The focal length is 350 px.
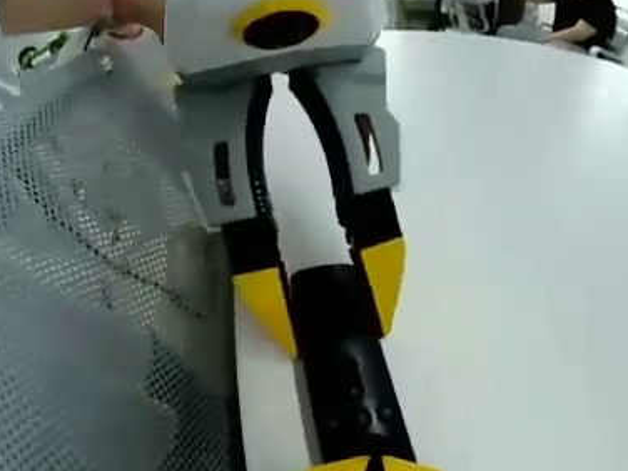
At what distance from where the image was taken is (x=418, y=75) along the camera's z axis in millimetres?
427

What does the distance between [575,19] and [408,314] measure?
2046 millimetres

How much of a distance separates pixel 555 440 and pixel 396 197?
0.614 ft

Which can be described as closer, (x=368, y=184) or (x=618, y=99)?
(x=368, y=184)

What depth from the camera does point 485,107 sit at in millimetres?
351

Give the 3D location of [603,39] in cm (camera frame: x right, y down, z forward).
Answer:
(145.3, -115.9, 119.2)

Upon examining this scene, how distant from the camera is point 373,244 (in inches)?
6.12

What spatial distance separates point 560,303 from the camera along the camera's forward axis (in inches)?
6.64

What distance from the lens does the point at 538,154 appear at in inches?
11.03

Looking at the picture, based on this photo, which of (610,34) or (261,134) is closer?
(261,134)

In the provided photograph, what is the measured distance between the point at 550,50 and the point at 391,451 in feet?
2.85

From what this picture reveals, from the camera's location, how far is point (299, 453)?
0.14 m

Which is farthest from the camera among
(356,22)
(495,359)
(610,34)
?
(610,34)

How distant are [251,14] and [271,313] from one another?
0.406 ft

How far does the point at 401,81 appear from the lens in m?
0.41

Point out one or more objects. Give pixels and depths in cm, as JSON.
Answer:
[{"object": "remote", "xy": [348, 376], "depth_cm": 14.9}]

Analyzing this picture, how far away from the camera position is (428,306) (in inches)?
7.13

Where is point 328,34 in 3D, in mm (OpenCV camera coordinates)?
(2, -61, 94)
